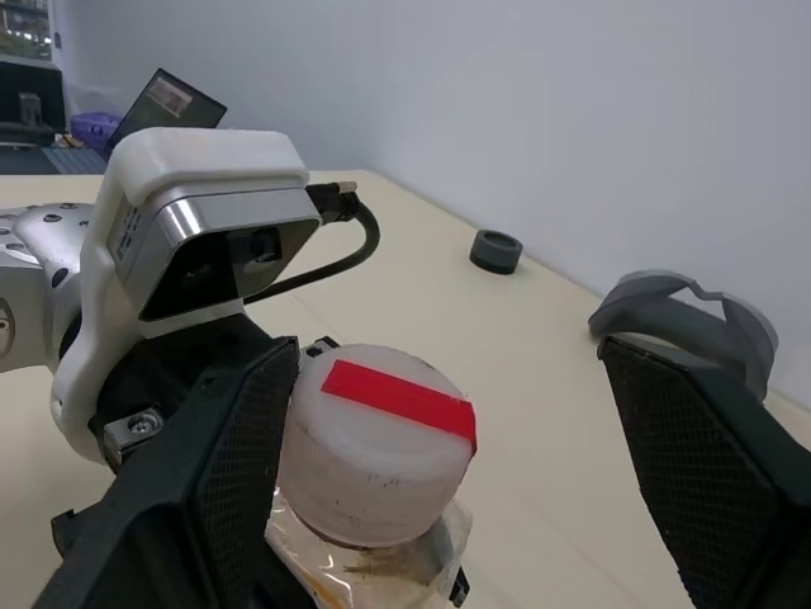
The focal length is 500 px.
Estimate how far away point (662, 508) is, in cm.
8.0
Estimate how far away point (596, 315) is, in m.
0.57
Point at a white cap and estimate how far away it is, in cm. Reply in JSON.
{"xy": [370, 476], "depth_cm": 9.4}
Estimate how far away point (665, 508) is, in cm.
7.9
